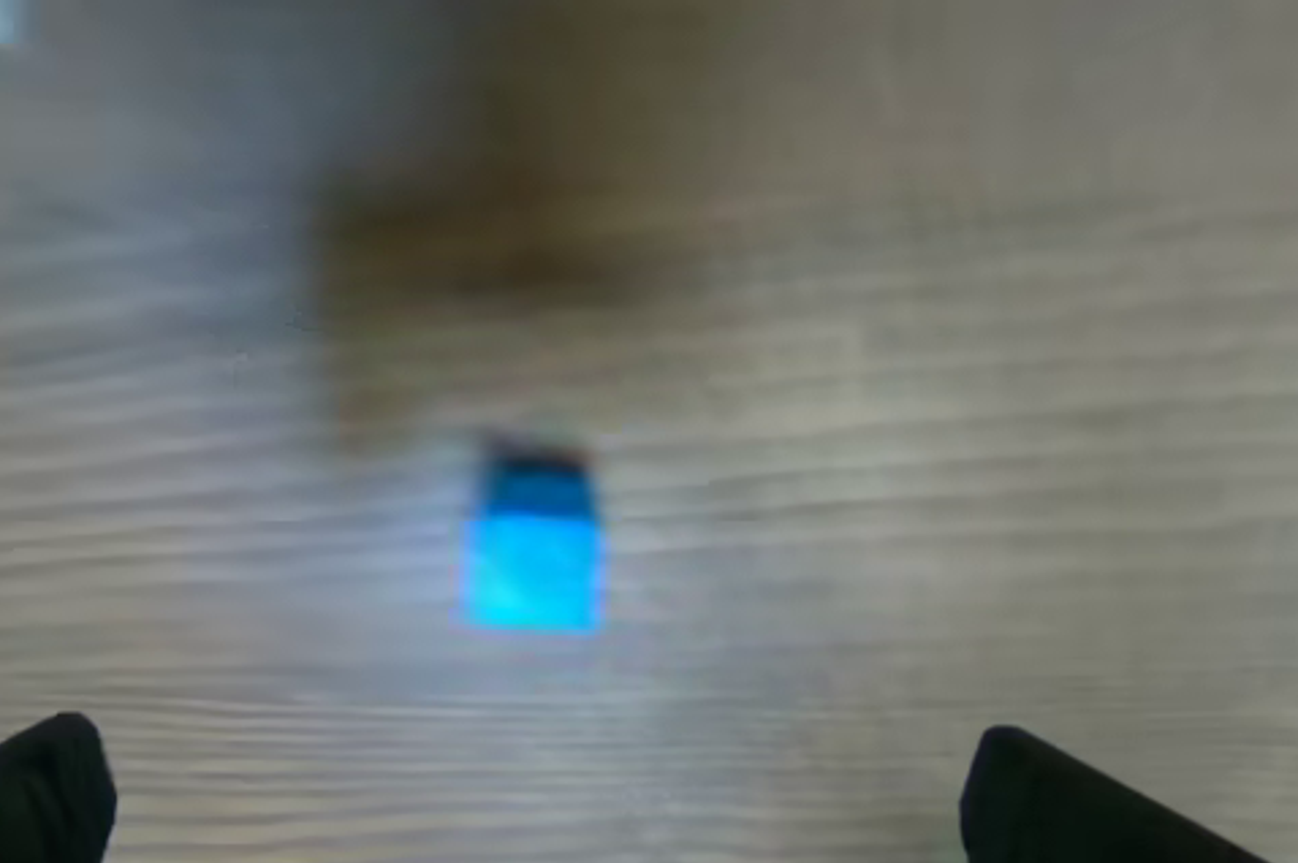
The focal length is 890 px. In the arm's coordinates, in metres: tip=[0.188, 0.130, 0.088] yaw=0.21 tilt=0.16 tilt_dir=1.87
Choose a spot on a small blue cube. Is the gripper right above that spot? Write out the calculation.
Small blue cube: pixel (536, 554)
Where the gripper would land: (544, 513)
Error right in the image ≈ -0.002 m
Error up in the image ≈ -0.009 m
Image right, in the arm's axes = (cos(yaw), sin(yaw)) = (cos(0.21), sin(0.21)) = (0.978, 0.208)
Image up, in the arm's axes = (-sin(yaw), cos(yaw)) = (-0.208, 0.978)
Move = error right × image right + error up × image up = -0.002 × (0.978, 0.208) + (-0.009) × (-0.208, 0.978) = (0.000, -0.009) m
Target = tip + move = (0.188, 0.130) + (0.000, -0.009) = (0.188, 0.121) m
Length of the move = √(0.000² + (-0.009)²) = 0.009 m
Lined up (within 0.02 m)? 0.009 < 0.02, so yes
